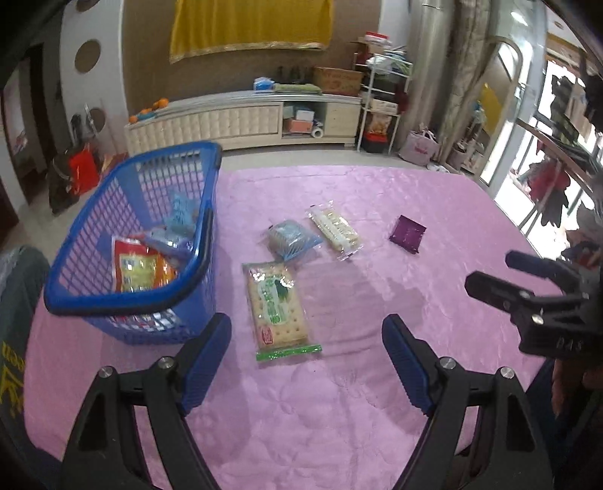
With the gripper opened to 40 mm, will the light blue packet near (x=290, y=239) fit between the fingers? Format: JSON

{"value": false}

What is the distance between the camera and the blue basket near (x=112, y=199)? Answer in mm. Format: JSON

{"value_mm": 231}

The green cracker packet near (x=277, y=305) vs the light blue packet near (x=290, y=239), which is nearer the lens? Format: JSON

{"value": "green cracker packet"}

